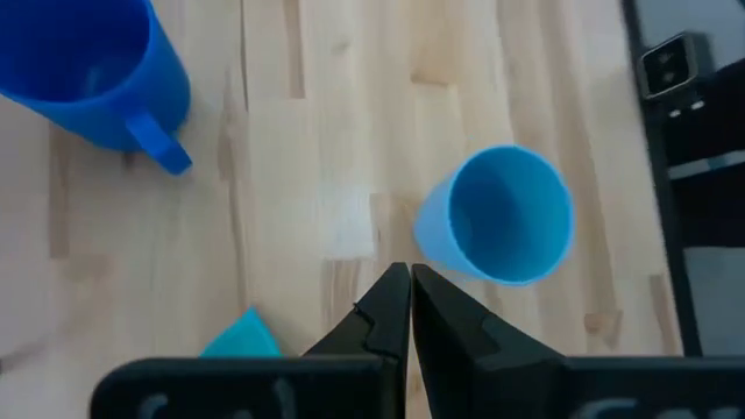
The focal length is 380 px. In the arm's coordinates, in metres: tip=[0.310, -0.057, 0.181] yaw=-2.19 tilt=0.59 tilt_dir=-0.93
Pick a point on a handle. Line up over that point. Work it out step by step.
Handle: pixel (164, 149)
Where the gripper would land: (342, 287)
Error right in the image ≈ -0.106 m
Error up in the image ≈ 0.071 m
Image right, in the arm's axes = (cos(yaw), sin(yaw)) = (cos(-2.19), sin(-2.19)) = (-0.580, -0.814)
Image up, in the arm's axes = (-sin(yaw), cos(yaw)) = (0.814, -0.580)
Move = error right · image right + error up · image up = -0.106 · (-0.580, -0.814) + 0.071 · (0.814, -0.580) = (0.119, 0.045) m
Goal = tip + move = (0.310, -0.057) + (0.119, 0.045) = (0.429, -0.012) m
Length of the move = √(0.119² + 0.045²) = 0.127 m
Lined up before the move (within 0.02 m)? 0.127 ≥ 0.02, so no
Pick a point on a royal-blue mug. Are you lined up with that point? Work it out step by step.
Royal-blue mug: pixel (91, 69)
Where the gripper would land: (342, 287)
Error right in the image ≈ -0.180 m
Error up in the image ≈ 0.147 m
Image right, in the arm's axes = (cos(yaw), sin(yaw)) = (cos(-2.19), sin(-2.19)) = (-0.580, -0.814)
Image up, in the arm's axes = (-sin(yaw), cos(yaw)) = (0.814, -0.580)
Move = error right · image right + error up · image up = -0.180 · (-0.580, -0.814) + 0.147 · (0.814, -0.580) = (0.224, 0.061) m
Goal = tip + move = (0.310, -0.057) + (0.224, 0.061) = (0.534, 0.004) m
Length of the move = √(0.224² + 0.061²) = 0.232 m
Lined up (within 0.02 m)? 0.232 ≥ 0.02, so no
